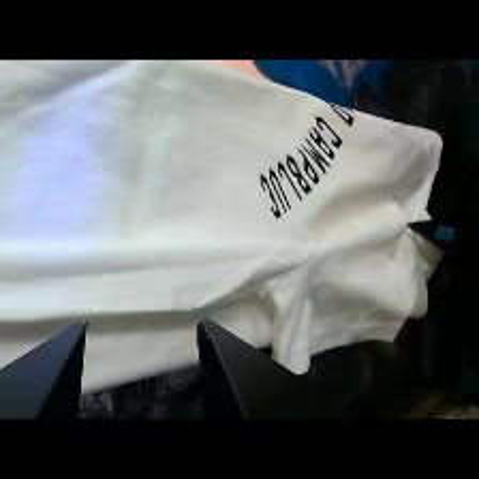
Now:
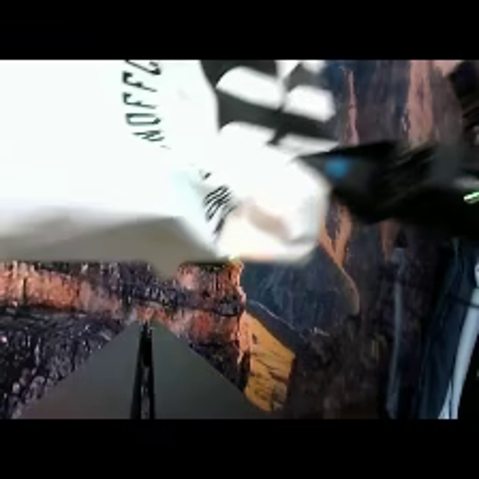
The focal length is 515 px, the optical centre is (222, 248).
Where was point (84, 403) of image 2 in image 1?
on the gripper
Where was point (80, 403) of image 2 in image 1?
on the gripper
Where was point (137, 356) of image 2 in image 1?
on the gripper
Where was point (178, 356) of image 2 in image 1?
on the gripper
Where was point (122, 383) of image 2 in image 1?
on the gripper
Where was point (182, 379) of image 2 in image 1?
on the gripper
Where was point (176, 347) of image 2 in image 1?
on the gripper
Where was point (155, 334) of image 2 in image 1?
on the gripper
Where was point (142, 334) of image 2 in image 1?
on the gripper
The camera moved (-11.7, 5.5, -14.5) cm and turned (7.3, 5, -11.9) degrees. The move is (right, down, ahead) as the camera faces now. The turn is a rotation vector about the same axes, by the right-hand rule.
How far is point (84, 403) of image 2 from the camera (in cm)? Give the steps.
In image 1: it moves with the camera, so can't triangulate
Depth ~ 10.3 cm
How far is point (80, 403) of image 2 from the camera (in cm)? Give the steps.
In image 1: it moves with the camera, so can't triangulate
Depth ~ 10.3 cm
